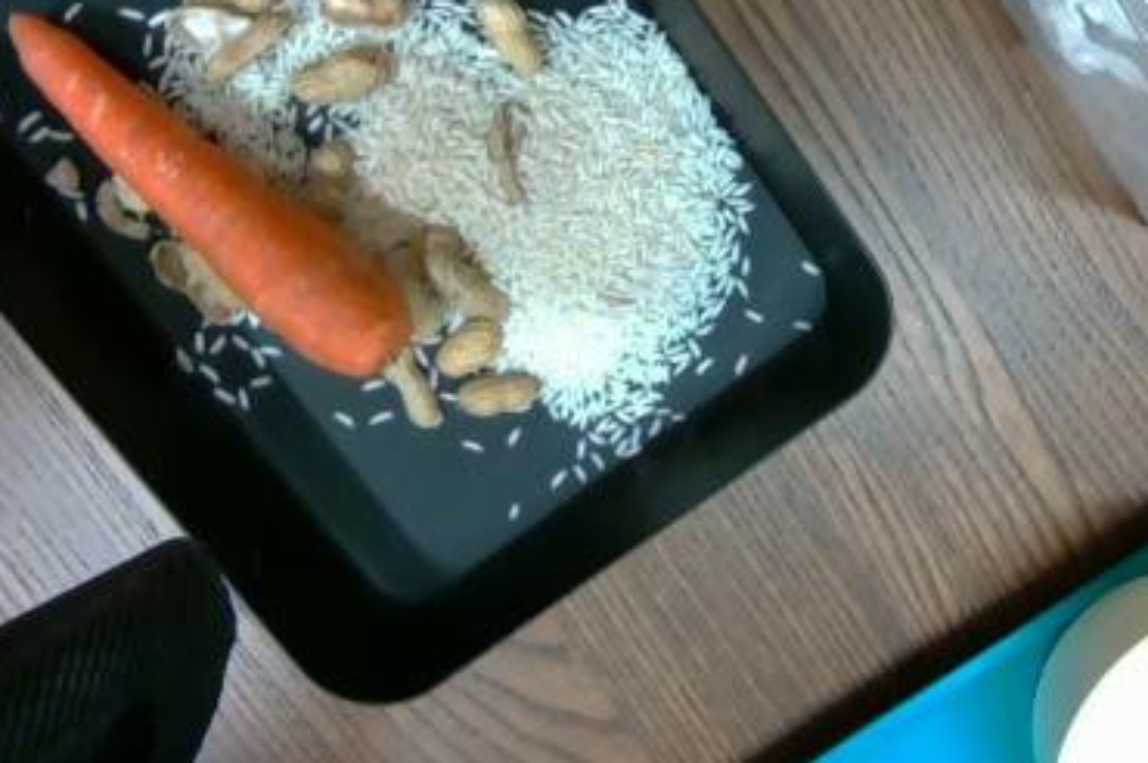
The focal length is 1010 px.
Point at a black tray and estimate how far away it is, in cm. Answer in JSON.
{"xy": [380, 600], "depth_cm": 30.4}
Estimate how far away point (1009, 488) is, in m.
0.317
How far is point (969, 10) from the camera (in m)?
0.297
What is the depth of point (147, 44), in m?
0.277
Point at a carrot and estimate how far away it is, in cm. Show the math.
Pixel: (318, 290)
Edges: (48, 22), (386, 359)
Apparent span = sqrt((386 - 48)**2 + (359 - 22)**2) = 477 px
Physical span ~ 12.8 cm
Distance = focal length * physical span / apparent span = 1010 * 12.8 / 477 = 27.1 cm
